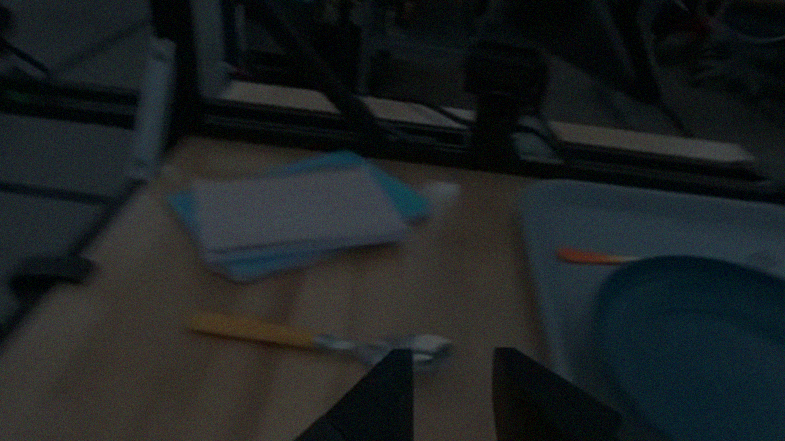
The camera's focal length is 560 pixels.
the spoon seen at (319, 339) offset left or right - 6.5 cm left
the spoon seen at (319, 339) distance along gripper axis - 25.2 cm
